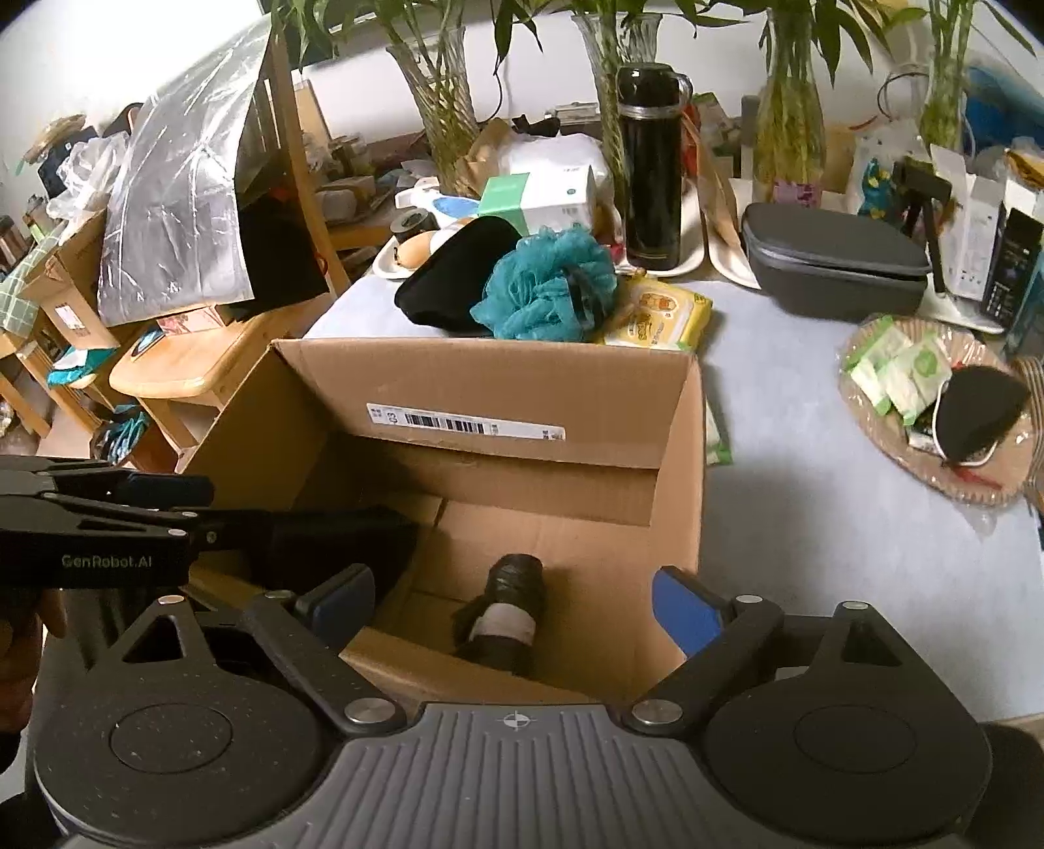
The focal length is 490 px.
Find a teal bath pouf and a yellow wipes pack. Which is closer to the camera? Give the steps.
Teal bath pouf: at (549, 285), depth: about 37.3 cm
Yellow wipes pack: at (660, 311), depth: about 42.0 cm
Compare the depths: 37.3 < 42.0
Answer: teal bath pouf
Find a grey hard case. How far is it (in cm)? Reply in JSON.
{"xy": [836, 258], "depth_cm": 36.6}
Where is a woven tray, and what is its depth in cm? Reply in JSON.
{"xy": [894, 448], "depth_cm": 32.2}
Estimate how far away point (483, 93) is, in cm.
95.9
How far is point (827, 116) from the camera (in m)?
0.700
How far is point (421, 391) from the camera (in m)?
0.278
